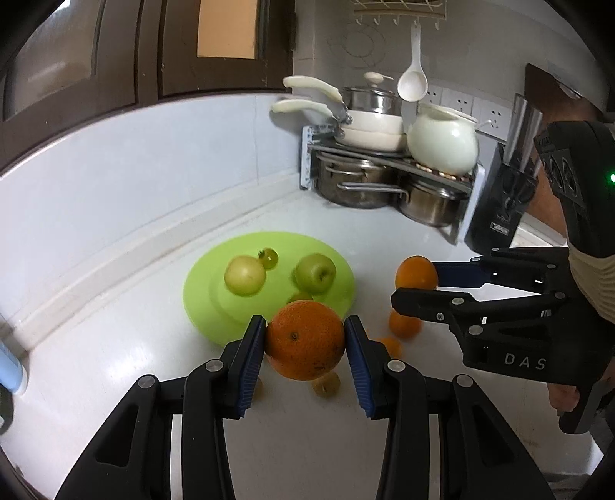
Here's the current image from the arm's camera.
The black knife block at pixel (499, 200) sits 33 centimeters from the camera.
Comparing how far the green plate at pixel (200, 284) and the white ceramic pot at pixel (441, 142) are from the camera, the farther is the white ceramic pot.
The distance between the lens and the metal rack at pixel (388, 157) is 44 centimeters.
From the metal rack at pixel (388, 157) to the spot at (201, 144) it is 37 centimeters.
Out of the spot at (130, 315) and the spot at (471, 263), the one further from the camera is the spot at (130, 315).
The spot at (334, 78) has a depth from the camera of 50 centimeters.
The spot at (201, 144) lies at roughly 35 centimeters from the camera.
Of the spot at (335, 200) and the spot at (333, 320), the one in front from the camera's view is the spot at (333, 320).
